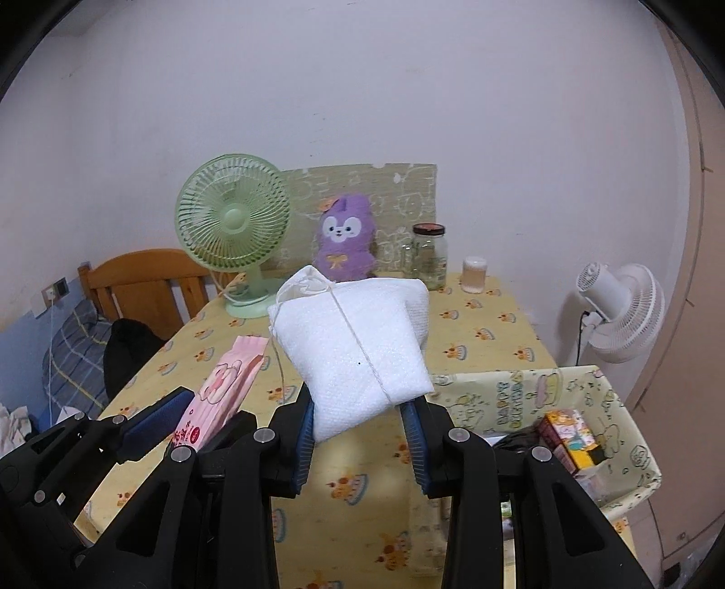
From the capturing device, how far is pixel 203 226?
40.7 centimetres

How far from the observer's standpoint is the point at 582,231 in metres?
0.59

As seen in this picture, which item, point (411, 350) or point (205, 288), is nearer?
point (411, 350)

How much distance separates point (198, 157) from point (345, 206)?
0.47 m

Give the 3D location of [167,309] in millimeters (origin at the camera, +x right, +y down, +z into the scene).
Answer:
(-695, -10, 837)

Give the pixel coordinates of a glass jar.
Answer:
(429, 254)

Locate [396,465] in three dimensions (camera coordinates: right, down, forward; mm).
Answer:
(37, 156, 253)

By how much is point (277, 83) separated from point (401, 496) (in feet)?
2.76

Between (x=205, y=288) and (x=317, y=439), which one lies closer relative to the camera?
(x=317, y=439)

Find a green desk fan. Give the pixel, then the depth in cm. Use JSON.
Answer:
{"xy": [234, 227], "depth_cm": 41.6}

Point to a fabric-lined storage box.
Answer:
(635, 435)

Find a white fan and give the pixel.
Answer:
(625, 308)

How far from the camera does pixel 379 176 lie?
61.4 centimetres

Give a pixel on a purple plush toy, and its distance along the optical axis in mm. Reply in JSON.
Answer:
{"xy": [347, 240], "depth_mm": 597}

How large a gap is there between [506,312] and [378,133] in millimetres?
494

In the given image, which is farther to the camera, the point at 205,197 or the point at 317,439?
the point at 205,197

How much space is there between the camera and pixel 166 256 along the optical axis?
0.73m

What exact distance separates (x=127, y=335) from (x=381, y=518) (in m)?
0.90

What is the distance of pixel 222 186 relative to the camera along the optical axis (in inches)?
15.41

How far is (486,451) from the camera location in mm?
67

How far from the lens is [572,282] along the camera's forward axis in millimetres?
662

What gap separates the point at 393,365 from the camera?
3.75 inches
